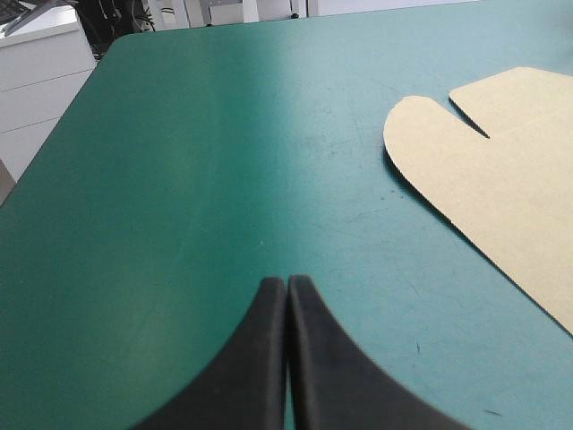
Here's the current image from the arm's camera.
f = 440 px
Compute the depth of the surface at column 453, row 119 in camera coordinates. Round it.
0.47 meters
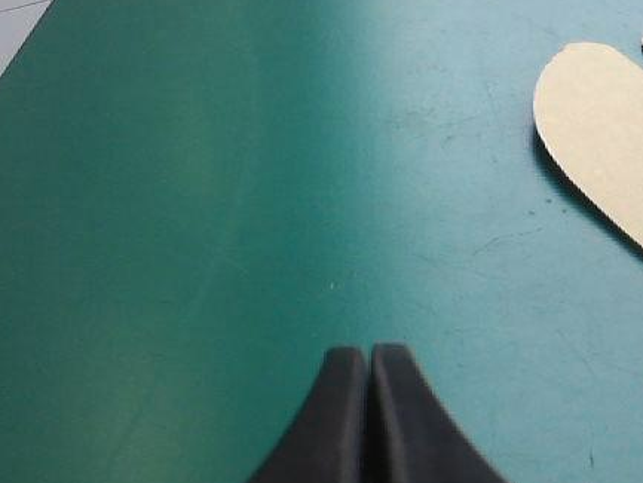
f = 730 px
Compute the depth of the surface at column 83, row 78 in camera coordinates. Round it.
0.55 meters
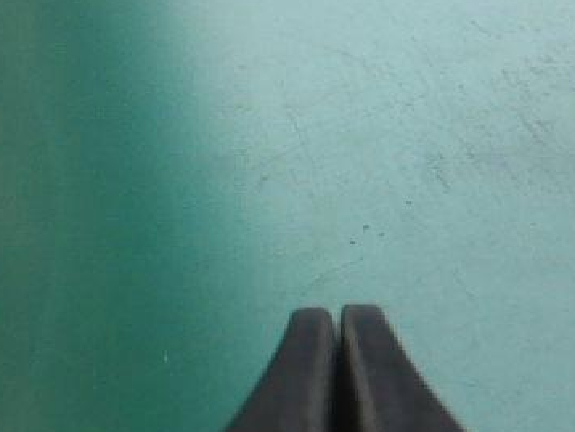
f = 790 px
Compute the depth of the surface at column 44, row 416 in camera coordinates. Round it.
0.39 meters
